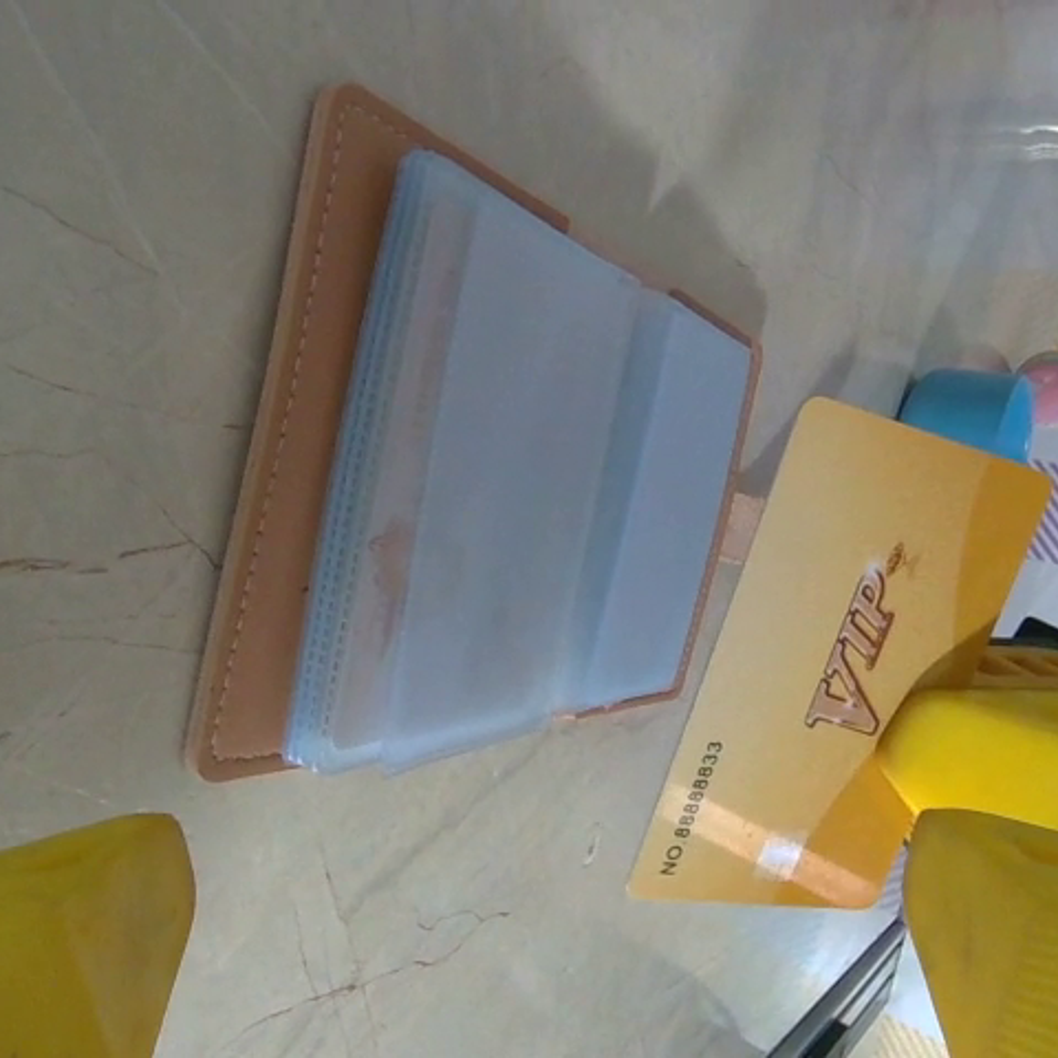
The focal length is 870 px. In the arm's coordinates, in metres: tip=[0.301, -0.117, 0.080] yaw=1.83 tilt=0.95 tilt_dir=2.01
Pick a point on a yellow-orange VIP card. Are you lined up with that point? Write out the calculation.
Yellow-orange VIP card: at (895, 530)
Spot straight below the gripper: (207, 698)
Gap right in the picture ~ 0.076 m
Gap up in the picture ~ 0.020 m
Picture right, in the arm's axes = (cos(yaw), sin(yaw)) = (cos(1.83), sin(1.83)) = (-0.256, 0.967)
Picture up, in the arm's axes = (-sin(yaw), cos(yaw)) = (-0.967, -0.256)
Move = gap right * picture right + gap up * picture up = 0.076 * (-0.256, 0.967) + 0.020 * (-0.967, -0.256) = (-0.039, 0.068) m
Goal = tip + move = (0.301, -0.117) + (-0.039, 0.068) = (0.262, -0.049) m
Length of the move = sqrt((-0.039)**2 + 0.068**2) = 0.078 m
Lined up (within 0.02 m)? 0.078 >= 0.02, so no
